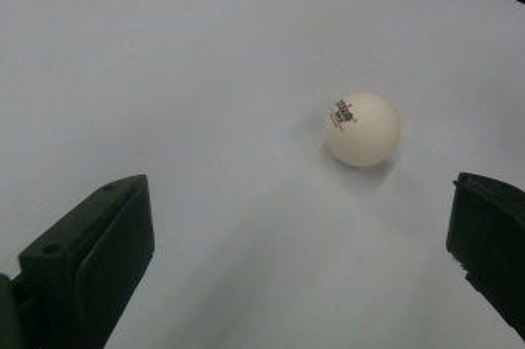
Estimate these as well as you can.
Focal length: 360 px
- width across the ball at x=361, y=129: 4 cm.
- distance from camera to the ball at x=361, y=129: 18 cm.
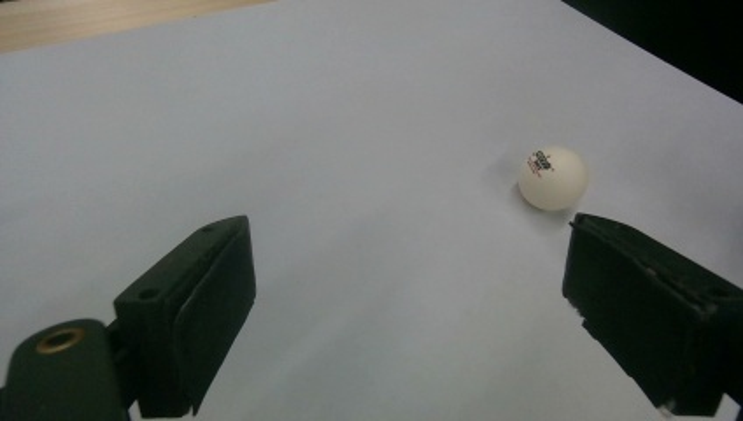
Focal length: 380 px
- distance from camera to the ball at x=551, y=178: 22 cm.
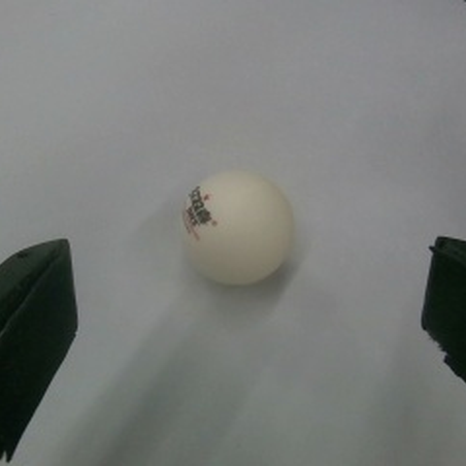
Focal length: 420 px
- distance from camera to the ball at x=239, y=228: 13 cm.
